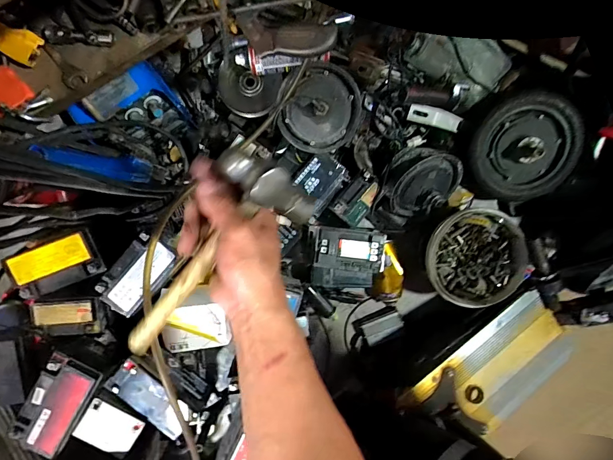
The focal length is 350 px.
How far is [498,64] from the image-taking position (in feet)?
2.484

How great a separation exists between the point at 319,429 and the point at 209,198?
220mm

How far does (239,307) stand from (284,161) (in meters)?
0.539

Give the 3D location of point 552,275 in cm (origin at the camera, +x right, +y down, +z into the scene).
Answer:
(51.5, 9.4, 74.3)

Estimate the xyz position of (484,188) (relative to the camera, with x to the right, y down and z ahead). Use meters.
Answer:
(0.420, -0.097, 0.834)

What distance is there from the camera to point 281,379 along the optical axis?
0.976 feet

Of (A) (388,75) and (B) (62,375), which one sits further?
(A) (388,75)

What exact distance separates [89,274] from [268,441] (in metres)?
0.485

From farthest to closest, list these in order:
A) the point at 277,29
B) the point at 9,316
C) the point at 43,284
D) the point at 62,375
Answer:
the point at 9,316
the point at 43,284
the point at 62,375
the point at 277,29

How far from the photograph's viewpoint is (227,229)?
31.4cm

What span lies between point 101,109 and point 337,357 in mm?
727

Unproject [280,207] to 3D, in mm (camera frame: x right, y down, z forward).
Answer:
(-26, -22, 352)

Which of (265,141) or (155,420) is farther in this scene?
(265,141)

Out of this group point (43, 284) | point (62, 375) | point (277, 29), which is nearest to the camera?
point (277, 29)

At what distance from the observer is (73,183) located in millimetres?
415

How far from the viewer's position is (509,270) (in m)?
0.785

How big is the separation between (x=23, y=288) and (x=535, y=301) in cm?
98.4

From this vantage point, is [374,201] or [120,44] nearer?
[120,44]

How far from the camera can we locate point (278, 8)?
1.501 ft

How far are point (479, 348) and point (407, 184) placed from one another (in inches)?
14.38

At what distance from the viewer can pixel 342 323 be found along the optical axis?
2.898 ft

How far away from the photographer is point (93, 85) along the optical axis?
1.586 ft

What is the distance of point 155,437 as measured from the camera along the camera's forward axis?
64.1 centimetres
